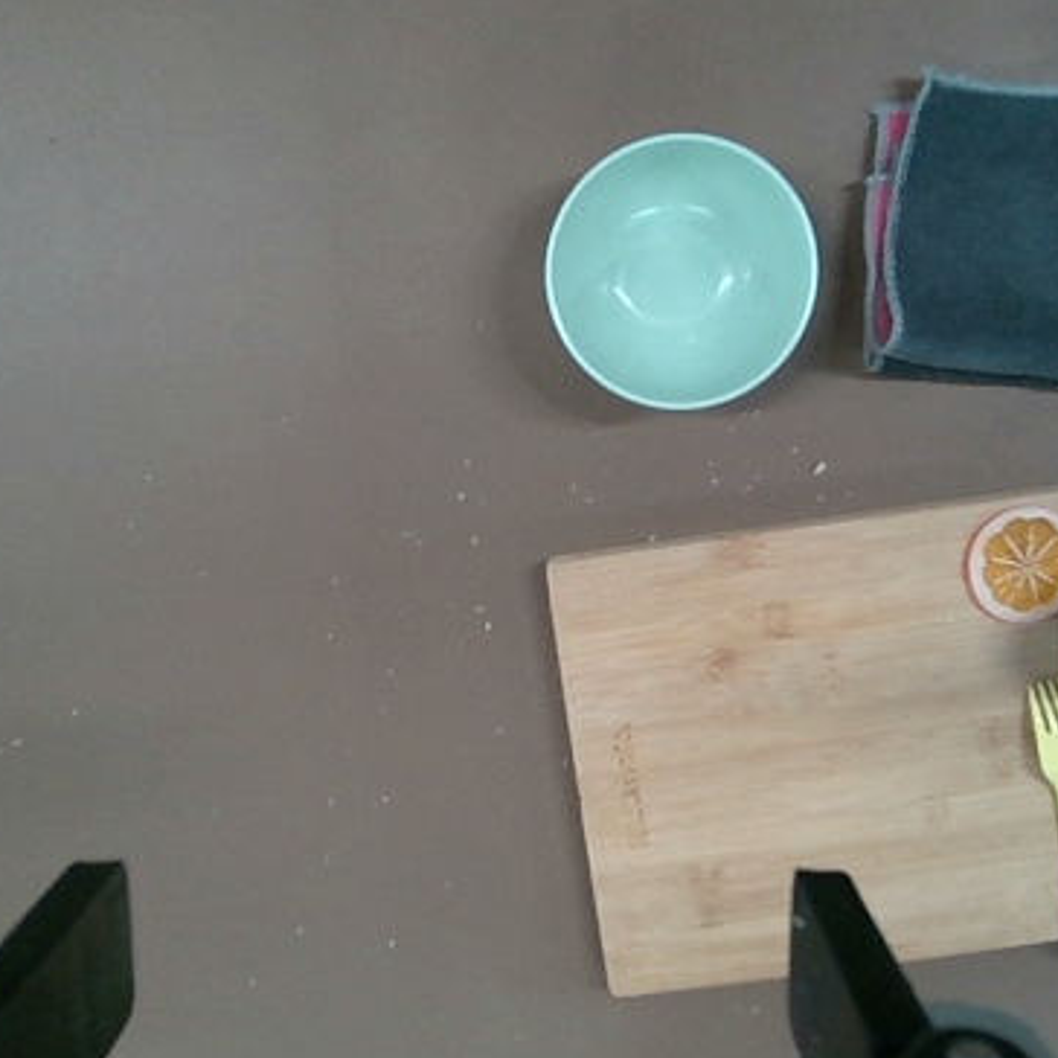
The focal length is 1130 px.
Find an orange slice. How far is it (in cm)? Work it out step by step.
Pixel: (1024, 556)
Edge pixels: (1024, 507), (1024, 620)
Apparent size = 620 − 507 = 113 px
Physical size ≈ 5.6 cm
Depth = focal length × physical size / apparent size = 1130 × 5.6 / 113 = 56.0 cm
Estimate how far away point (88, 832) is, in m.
0.594
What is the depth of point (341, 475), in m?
0.564
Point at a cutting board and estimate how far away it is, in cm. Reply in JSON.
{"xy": [792, 699], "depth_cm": 56.2}
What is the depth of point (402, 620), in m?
0.574
